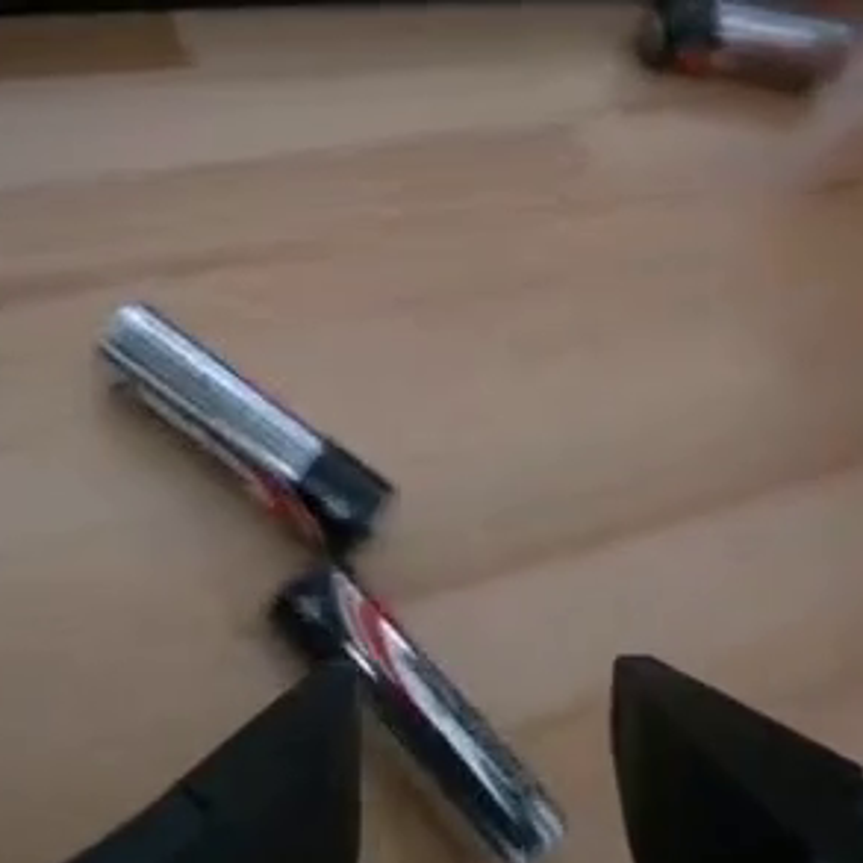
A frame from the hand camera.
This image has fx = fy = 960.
End to end, the small battery at pixel (316, 487) spans about 5.1 cm.
Along the camera's viewing axis, the small battery at pixel (316, 487) is 14.0 cm out.
The span of the small battery at pixel (316, 487) from edge to edge is 1.2 cm.
